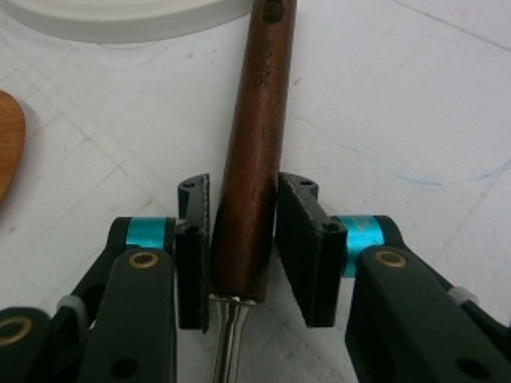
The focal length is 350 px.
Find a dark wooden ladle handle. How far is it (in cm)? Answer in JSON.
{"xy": [257, 136], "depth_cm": 9.4}
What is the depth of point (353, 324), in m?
0.07
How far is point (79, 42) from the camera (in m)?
0.16
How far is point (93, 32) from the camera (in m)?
0.15
